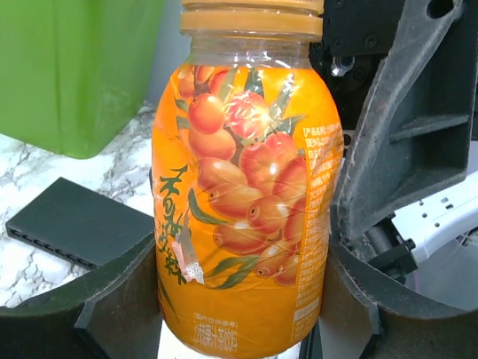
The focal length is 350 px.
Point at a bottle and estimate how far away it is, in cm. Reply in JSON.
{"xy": [248, 141], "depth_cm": 8.8}
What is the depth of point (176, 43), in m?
0.672
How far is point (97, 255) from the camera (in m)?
0.421
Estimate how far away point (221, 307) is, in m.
0.107
